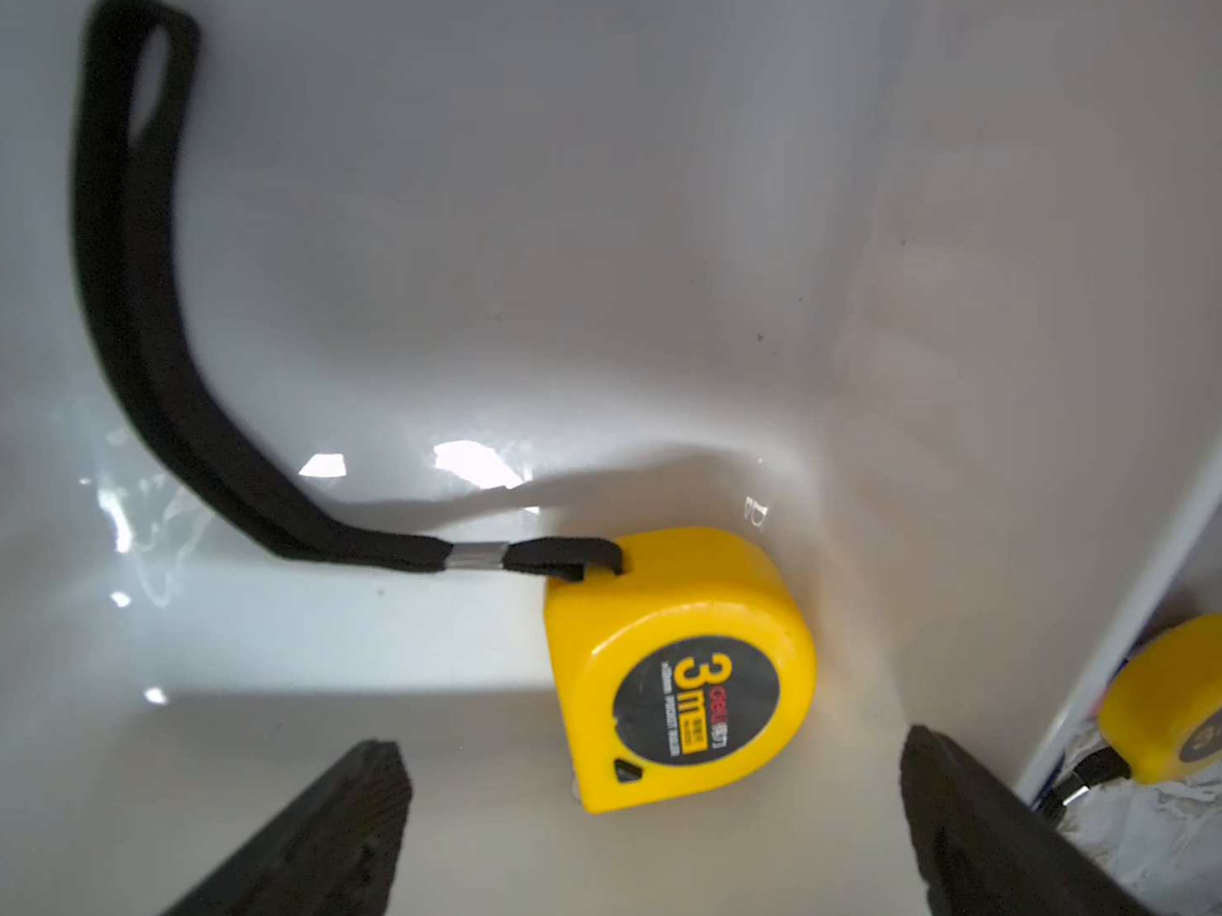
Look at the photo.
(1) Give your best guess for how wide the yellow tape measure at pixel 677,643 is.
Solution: 50 millimeters
